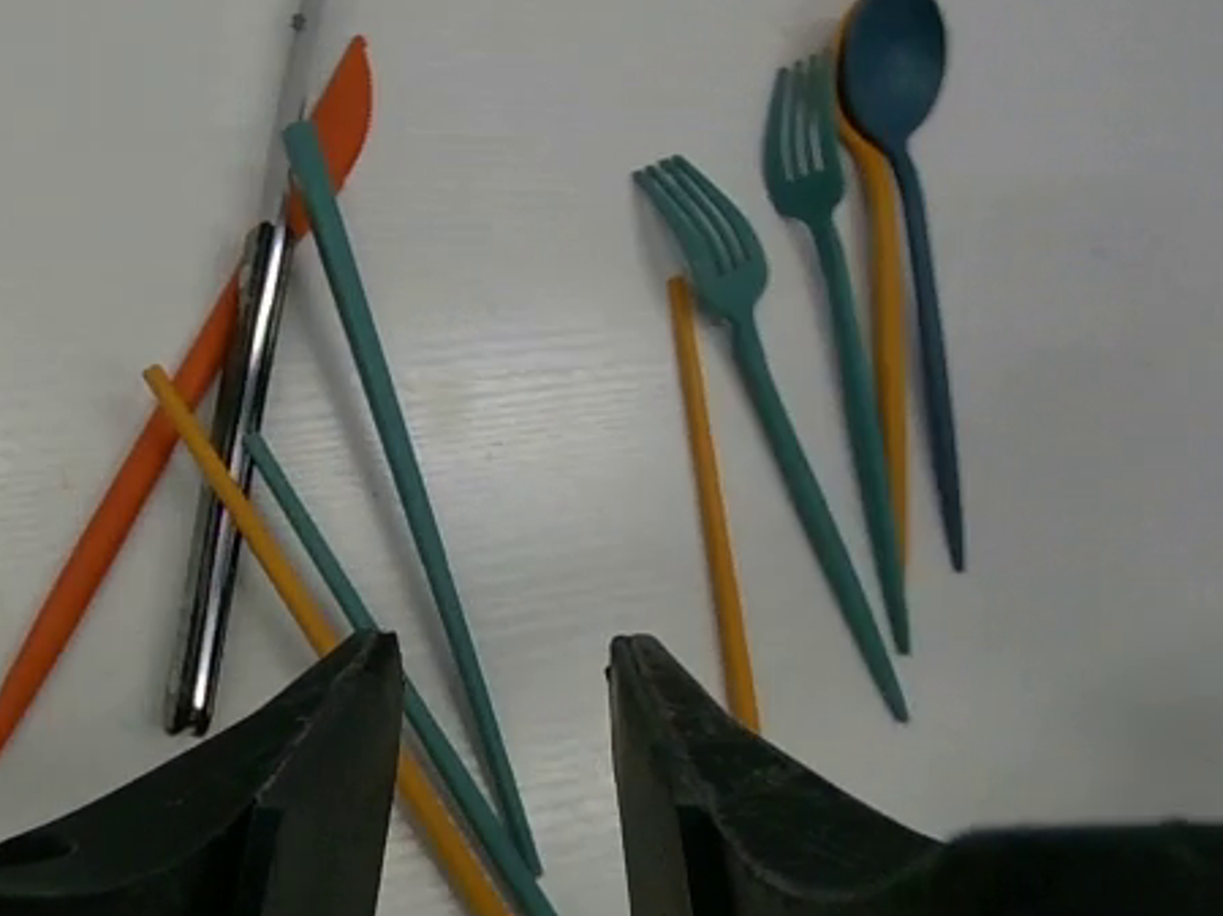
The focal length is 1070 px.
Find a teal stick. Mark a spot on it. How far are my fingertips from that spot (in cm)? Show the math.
Where the fingertips would meet: at (501, 653), depth: about 14.9 cm
Teal stick: at (303, 139), depth: about 23.5 cm
Forward = object depth - fingertip depth = 23.5 - 14.9 = 8.6 cm
Right of the fingertips: about -4.7 cm
Down from the fingertips: about -10.4 cm
Distance = sqrt(forward^2 + right^2 + down^2) = sqrt(8.6^2 + (-4.7)^2 + (-10.4)^2) = 14.3 cm
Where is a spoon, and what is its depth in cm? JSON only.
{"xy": [895, 39], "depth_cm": 30.8}
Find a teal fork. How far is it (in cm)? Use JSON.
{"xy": [727, 262], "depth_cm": 28.7}
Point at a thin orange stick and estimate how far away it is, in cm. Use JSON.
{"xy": [422, 805], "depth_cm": 25.1}
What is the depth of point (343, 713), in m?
0.11
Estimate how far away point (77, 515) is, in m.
0.23
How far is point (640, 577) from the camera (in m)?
0.29
